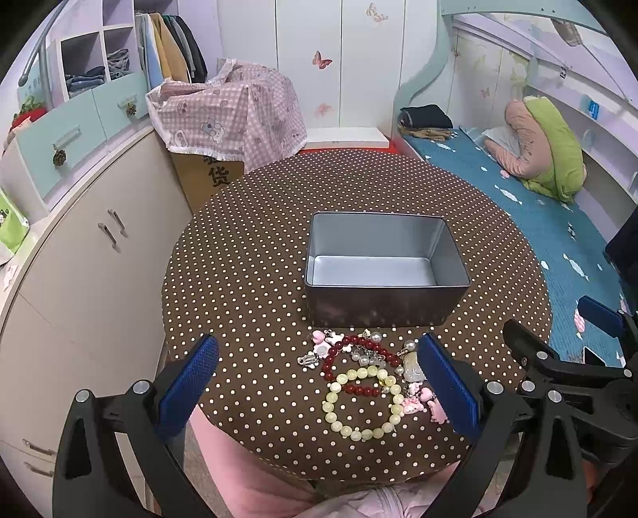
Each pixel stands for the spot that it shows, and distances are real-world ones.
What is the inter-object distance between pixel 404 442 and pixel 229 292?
24.0 centimetres

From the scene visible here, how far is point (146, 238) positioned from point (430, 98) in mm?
1882

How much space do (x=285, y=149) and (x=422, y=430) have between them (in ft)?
4.424

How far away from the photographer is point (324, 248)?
0.289m

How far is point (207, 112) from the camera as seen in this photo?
2.474 feet

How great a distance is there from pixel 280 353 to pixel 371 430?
0.364 feet

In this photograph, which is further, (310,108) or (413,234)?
(310,108)

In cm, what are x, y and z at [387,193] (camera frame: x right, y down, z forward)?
(11.2, -12.3, 39.0)

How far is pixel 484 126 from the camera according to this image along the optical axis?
138.9cm

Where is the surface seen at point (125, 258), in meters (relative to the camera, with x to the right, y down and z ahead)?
(-0.685, -0.030, 0.668)

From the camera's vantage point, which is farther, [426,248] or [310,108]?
[310,108]

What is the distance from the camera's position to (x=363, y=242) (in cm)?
27.9

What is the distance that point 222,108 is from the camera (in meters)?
0.744

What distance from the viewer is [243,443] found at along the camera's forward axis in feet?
0.542

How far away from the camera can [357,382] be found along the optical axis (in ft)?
0.662

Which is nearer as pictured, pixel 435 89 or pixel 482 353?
pixel 482 353

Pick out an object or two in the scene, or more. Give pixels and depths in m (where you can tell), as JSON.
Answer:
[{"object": "empty metal tin", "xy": [385, 265], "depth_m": 0.285}, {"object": "dark red bracelet", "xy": [359, 355]}, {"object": "pale bead bracelet", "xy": [363, 403]}, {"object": "table", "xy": [239, 279], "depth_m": 0.283}]

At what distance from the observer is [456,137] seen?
4.471ft
